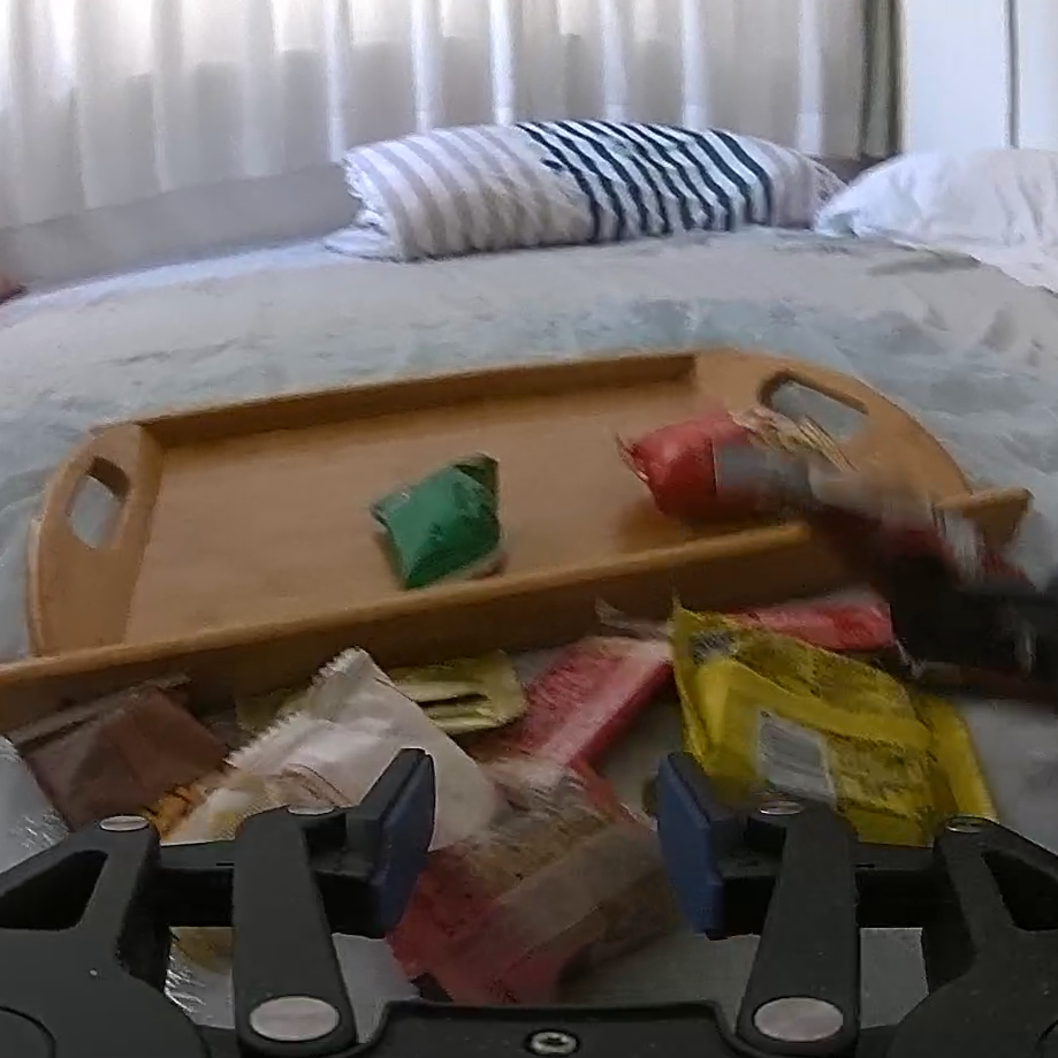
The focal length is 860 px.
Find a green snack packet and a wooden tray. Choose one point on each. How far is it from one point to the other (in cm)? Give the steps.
Green snack packet: at (439, 525), depth ≈ 28.9 cm
Wooden tray: at (234, 566), depth ≈ 30.4 cm
Gap across the image ≈ 8.1 cm
Depth gap = 30.4 - 28.9 = 1.5 cm
Distance = √(gap across the image² + depth gap²) = √(8.1² + 1.5²) = 8.2 cm
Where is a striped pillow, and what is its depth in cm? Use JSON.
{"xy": [451, 192], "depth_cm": 121.9}
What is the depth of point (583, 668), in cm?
23.2
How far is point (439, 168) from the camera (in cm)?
124.7
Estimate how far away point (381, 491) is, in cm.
36.2
